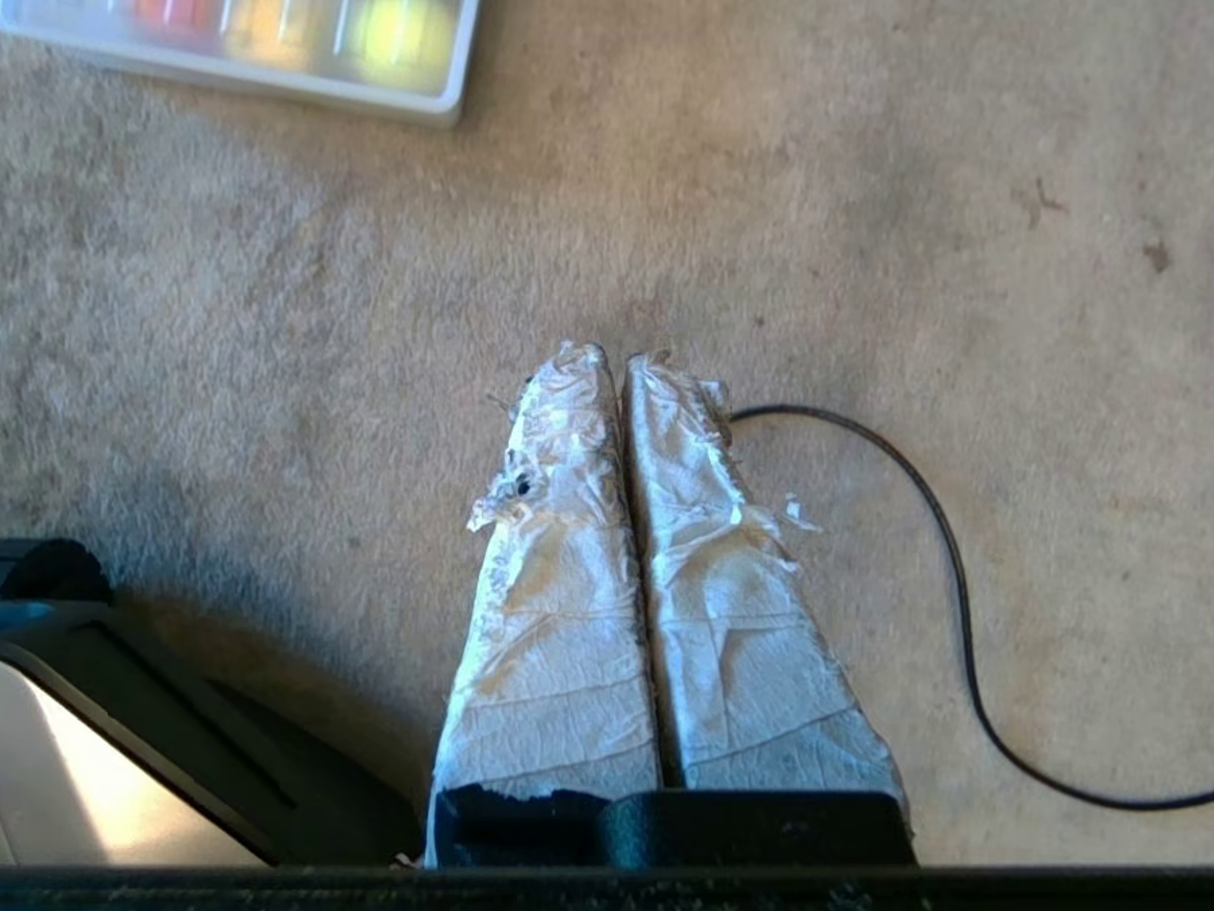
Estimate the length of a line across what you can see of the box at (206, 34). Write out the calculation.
True span ~ 26.1 cm
Endpoints: (7, 34), (474, 34)
Span in the image = 474 - 7 = 467 px
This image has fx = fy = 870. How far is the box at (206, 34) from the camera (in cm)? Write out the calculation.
Distance from the camera = focal length * true span / span in the image = 870 * 26.1 / 467 = 48.6 cm
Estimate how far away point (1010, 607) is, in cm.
57.6
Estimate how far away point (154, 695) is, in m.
0.376
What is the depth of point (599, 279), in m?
0.565
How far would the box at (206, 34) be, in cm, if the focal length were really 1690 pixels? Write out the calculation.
Distance from the camera = focal length * true span / span in the image = 1690 * 26.1 / 467 = 94.5 cm
